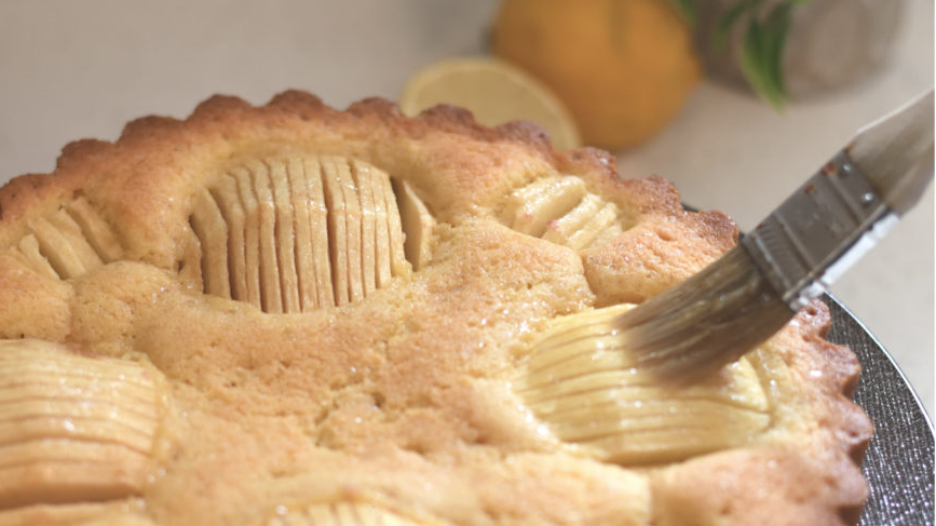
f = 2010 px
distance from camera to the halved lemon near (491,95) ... 66.1 cm
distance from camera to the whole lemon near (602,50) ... 66.4 cm
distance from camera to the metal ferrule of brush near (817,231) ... 47.4 cm
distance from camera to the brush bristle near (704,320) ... 49.0 cm
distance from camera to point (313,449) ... 49.2 cm
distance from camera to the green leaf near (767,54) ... 67.7 cm
